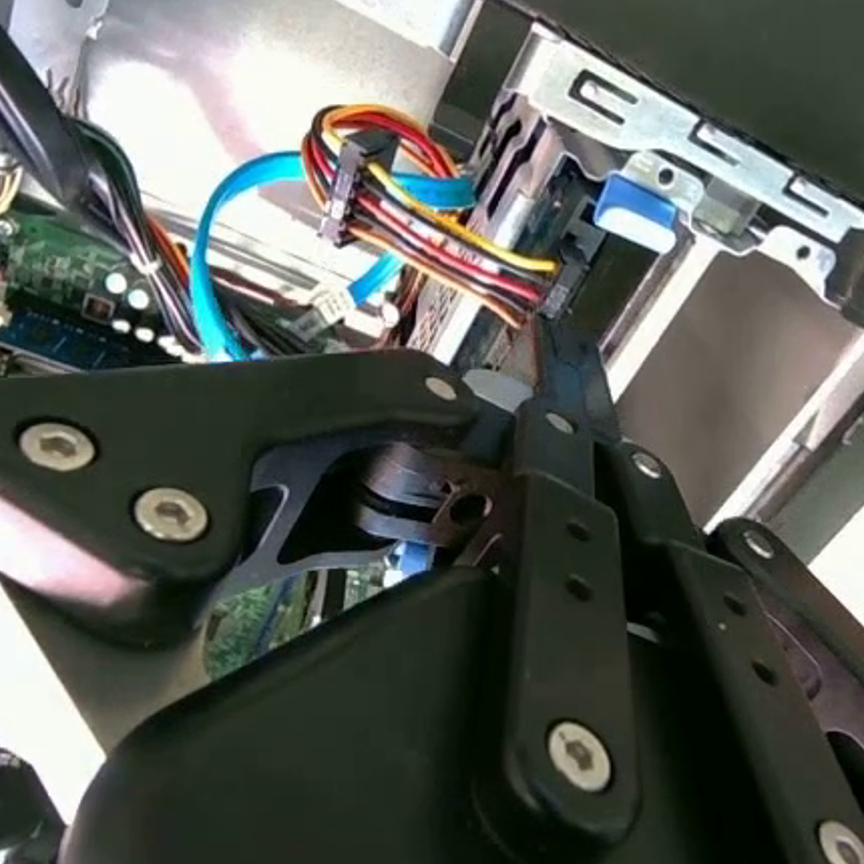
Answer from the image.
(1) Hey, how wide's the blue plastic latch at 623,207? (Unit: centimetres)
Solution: 1.1 cm
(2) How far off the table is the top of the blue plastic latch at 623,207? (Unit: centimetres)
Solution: 16.4 cm
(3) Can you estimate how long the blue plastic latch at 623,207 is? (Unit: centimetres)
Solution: 1.7 cm
